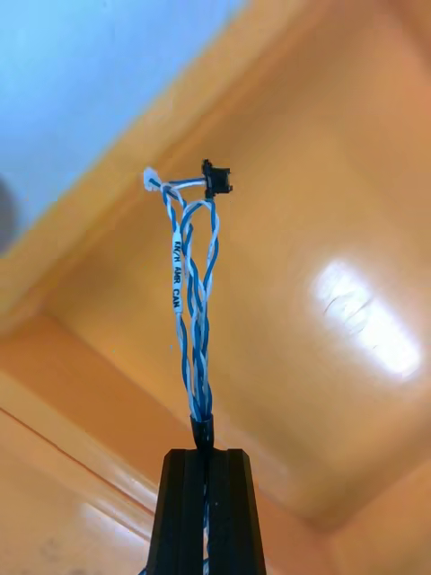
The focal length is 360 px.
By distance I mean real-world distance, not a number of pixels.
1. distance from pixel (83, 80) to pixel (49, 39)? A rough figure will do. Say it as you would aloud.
twenty-four millimetres
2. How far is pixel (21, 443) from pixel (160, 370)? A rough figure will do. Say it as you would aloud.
ninety-one millimetres
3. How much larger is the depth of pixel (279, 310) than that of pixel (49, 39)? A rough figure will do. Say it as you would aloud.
fifty-one millimetres
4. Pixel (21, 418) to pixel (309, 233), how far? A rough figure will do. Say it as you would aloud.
one hundred eighty-eight millimetres
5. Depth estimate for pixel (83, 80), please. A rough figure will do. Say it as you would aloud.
one hundred ninety millimetres
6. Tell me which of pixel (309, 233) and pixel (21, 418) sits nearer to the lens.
pixel (21, 418)
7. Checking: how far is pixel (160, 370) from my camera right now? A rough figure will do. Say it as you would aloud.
two hundred thirty-seven millimetres
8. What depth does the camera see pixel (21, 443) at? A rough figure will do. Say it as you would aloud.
one hundred sixty-nine millimetres
